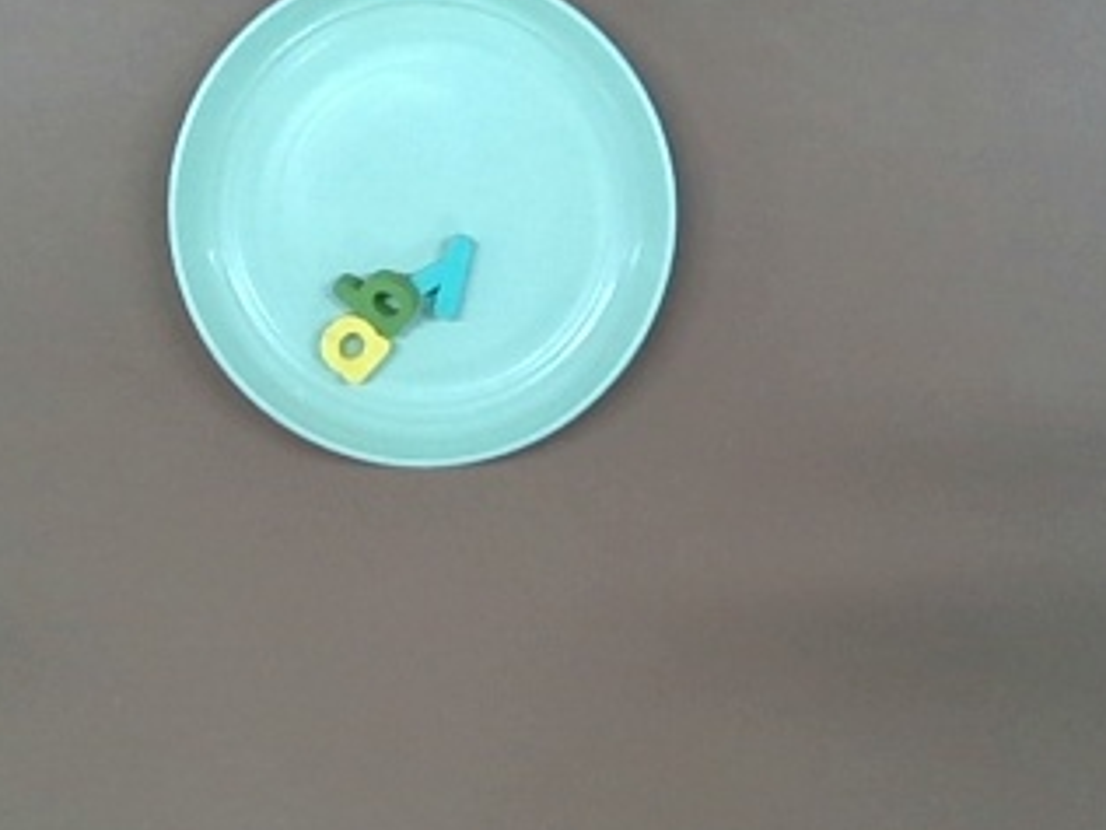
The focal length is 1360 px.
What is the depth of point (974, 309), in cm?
55.9
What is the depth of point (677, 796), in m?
0.60
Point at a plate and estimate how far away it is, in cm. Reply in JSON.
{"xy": [414, 103], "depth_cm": 53.8}
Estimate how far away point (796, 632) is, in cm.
58.6
